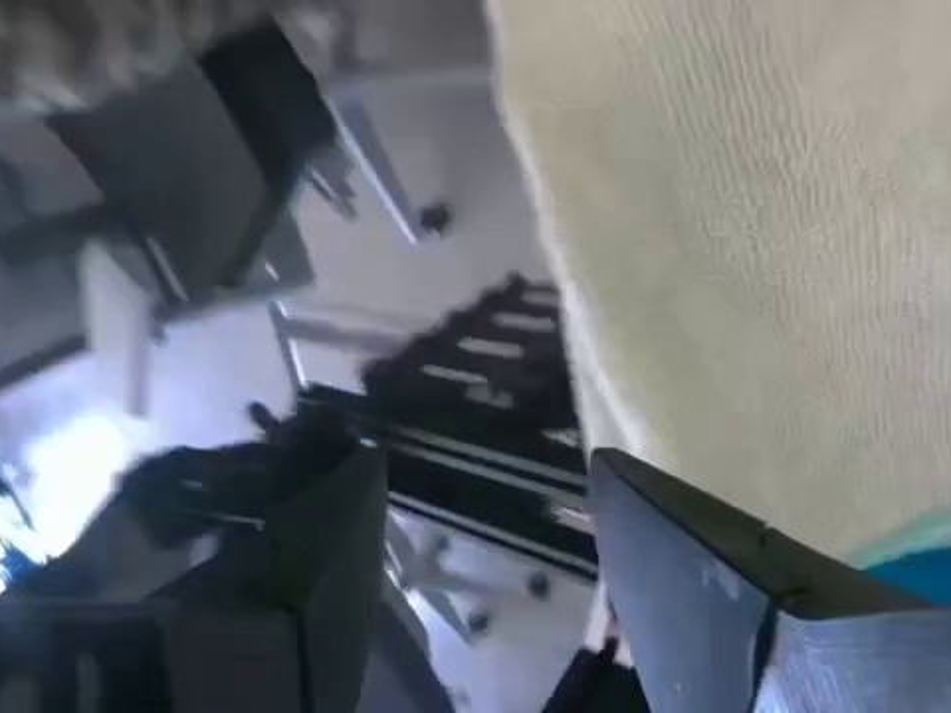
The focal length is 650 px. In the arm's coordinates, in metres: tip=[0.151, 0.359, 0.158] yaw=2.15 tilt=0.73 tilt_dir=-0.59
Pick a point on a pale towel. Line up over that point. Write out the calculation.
Pale towel: pixel (787, 149)
Where the gripper would land: (671, 296)
Error right in the picture ≈ 0.012 m
Error up in the picture ≈ 0.035 m
Picture right, in the arm's axes = (cos(yaw), sin(yaw)) = (cos(2.15), sin(2.15)) = (-0.547, 0.837)
Picture up, in the arm's axes = (-sin(yaw), cos(yaw)) = (-0.837, -0.547)
Move = error right × picture right + error up × picture up = 0.012 × (-0.547, 0.837) + 0.035 × (-0.837, -0.547) = (-0.036, -0.009) m
Target = tip + move = (0.151, 0.359) + (-0.036, -0.009) = (0.115, 0.350) m
Length of the move = √((-0.036)² + (-0.009)²) = 0.037 m
Lined up before the move (within 0.02 m)? 0.037 ≥ 0.02, so no
